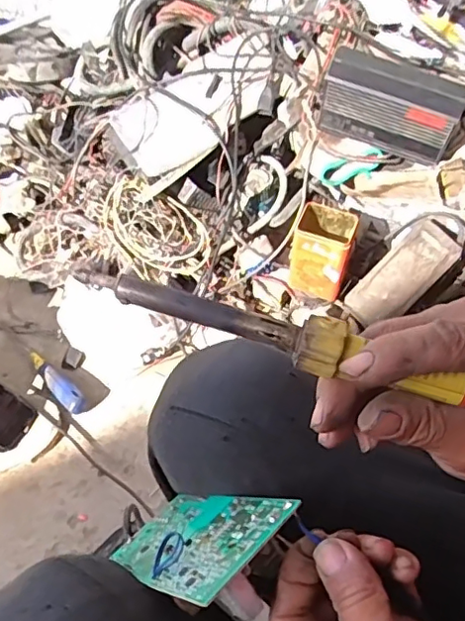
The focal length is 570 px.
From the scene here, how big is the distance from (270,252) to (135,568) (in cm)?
73.0

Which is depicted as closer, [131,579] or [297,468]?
[131,579]

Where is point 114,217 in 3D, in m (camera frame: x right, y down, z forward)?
(-0.190, -0.147, 0.974)

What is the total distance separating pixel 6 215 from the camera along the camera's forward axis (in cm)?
113.8

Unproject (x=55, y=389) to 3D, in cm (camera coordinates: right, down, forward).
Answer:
(-26.6, 12.2, 87.6)

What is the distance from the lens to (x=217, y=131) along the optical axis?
96.9 cm

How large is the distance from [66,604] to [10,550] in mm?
562

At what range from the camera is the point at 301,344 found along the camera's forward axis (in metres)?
0.251

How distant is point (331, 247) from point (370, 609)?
2.258ft

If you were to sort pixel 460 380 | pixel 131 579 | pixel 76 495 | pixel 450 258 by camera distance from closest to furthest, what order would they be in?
pixel 460 380 → pixel 131 579 → pixel 76 495 → pixel 450 258

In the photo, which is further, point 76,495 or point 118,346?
point 118,346

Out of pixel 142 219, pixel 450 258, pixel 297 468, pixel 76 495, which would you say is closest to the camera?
pixel 297 468

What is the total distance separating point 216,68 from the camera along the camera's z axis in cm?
100.0

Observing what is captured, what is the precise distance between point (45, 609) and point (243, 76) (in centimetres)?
91.4

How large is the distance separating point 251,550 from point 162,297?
121mm

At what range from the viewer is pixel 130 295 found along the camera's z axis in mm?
265

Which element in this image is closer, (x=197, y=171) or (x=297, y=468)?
(x=297, y=468)

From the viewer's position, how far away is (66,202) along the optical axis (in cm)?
111.0

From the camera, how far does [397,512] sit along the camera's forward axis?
31.6 centimetres

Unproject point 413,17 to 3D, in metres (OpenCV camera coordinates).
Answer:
(0.268, -0.426, 0.891)

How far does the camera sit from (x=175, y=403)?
337mm

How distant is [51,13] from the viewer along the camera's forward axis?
4.907ft

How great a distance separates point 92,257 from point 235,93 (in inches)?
14.60
